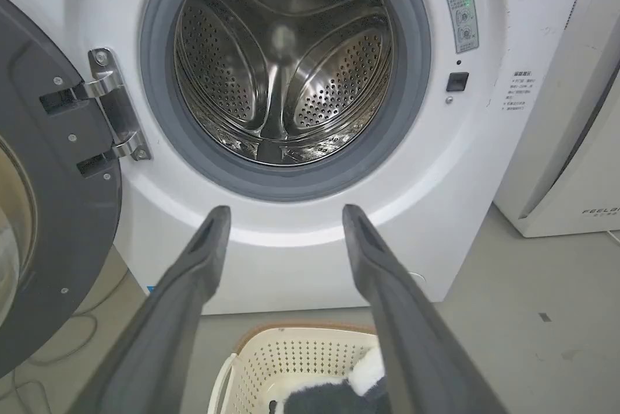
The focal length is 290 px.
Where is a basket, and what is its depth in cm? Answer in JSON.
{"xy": [283, 361], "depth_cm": 50.5}
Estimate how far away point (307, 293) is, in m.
0.566
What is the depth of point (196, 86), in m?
0.437
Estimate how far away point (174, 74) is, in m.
0.353
